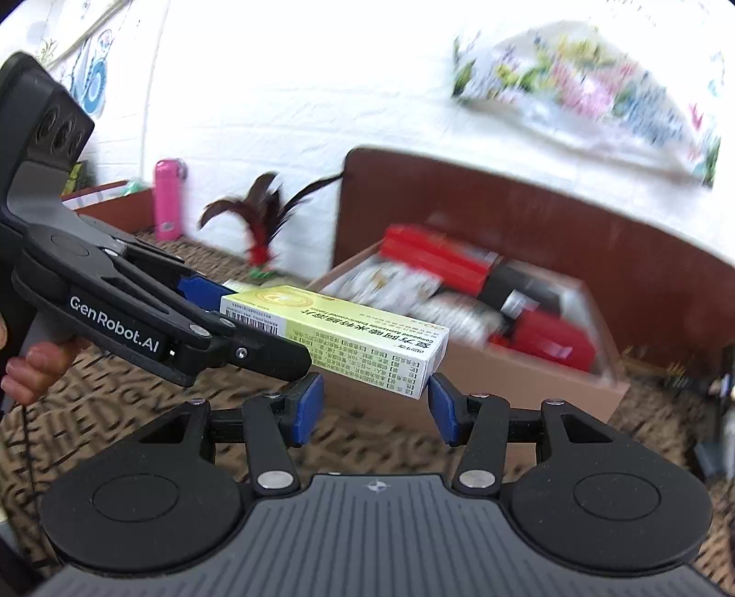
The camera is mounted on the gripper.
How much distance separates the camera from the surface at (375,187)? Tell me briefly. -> The depth of the surface at (375,187) is 54.6 cm.
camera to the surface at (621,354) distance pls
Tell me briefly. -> From the lens, the surface at (621,354) is about 46.3 cm away.
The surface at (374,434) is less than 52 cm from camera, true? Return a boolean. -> True
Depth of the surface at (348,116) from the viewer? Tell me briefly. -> The surface at (348,116) is at a depth of 53.4 cm.
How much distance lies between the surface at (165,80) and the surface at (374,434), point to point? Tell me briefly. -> As the crow flies, the surface at (165,80) to the surface at (374,434) is 95.0 cm.
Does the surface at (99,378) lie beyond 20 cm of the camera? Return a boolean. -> True
